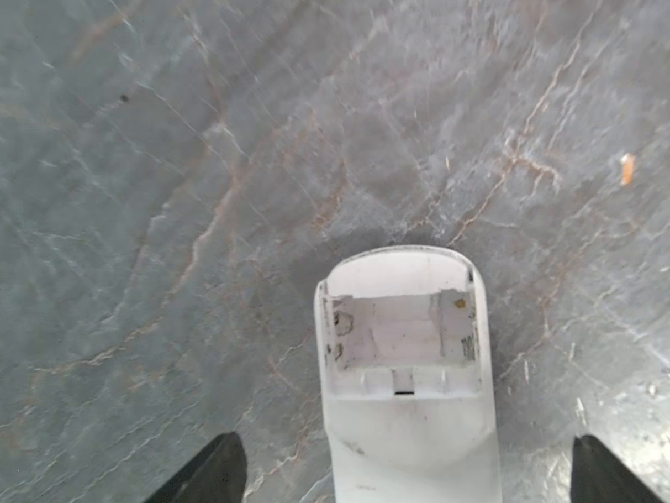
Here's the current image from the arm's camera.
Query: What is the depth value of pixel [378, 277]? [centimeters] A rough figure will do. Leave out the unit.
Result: 12
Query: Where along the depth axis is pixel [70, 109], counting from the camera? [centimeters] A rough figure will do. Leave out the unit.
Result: 18
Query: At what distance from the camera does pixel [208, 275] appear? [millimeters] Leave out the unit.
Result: 161
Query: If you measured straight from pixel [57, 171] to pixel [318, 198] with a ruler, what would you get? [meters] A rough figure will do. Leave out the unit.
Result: 0.12
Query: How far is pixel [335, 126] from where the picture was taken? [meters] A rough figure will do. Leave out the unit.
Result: 0.14
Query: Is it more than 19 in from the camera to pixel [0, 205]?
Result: Nope
